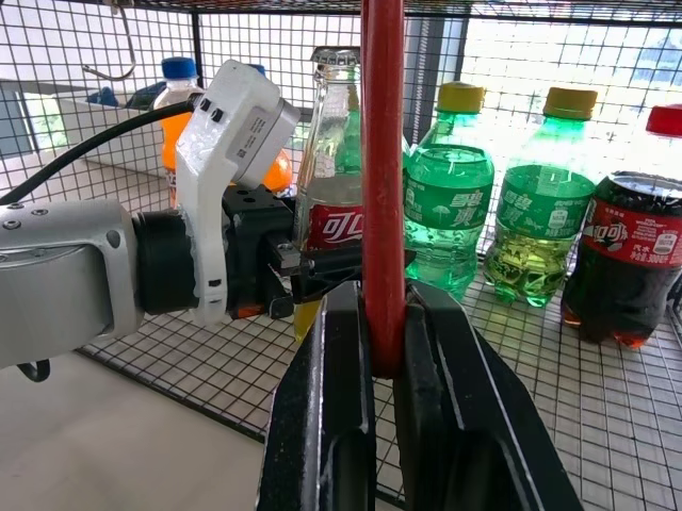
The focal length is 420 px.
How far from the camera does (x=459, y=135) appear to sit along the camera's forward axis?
0.929 feet

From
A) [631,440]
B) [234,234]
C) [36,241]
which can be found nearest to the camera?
[36,241]

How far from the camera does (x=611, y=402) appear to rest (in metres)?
0.24

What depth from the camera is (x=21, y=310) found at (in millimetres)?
144

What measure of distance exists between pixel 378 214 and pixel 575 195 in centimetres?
26.2

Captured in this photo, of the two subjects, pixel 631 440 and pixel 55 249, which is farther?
pixel 631 440

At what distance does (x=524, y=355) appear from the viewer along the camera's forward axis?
282 millimetres

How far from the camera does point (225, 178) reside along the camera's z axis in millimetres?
169

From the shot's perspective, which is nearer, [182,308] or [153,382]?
[182,308]

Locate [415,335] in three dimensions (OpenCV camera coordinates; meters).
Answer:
(0.014, 0.014, 0.073)

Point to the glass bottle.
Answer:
(331, 160)

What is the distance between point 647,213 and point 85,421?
0.35 m

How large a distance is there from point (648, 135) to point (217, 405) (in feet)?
1.00

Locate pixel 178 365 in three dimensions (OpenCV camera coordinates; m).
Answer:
(-0.099, 0.069, 0.260)

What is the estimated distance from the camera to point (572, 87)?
270 millimetres

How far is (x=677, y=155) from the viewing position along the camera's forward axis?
9.82 inches

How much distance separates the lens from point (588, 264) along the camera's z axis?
28.7 centimetres

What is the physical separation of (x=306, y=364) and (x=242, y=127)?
0.12 m
